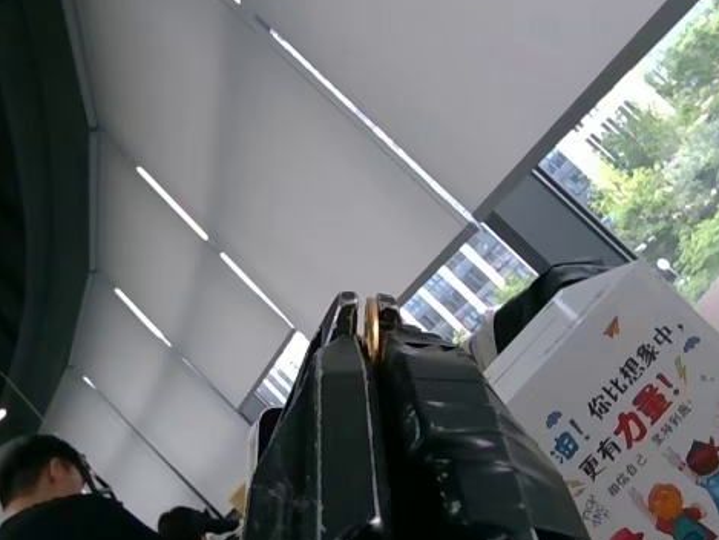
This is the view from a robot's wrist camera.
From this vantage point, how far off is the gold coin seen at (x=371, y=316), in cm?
Around 9 centimeters.

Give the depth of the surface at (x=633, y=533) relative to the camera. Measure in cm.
I'd say 32 centimeters.

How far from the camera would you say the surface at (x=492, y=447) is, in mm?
Approximately 60 millimeters.

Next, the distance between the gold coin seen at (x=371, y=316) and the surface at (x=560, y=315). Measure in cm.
The distance is about 32 centimeters.

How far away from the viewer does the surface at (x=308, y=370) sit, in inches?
I'd estimate 3 inches.

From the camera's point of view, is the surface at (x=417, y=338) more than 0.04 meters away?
yes

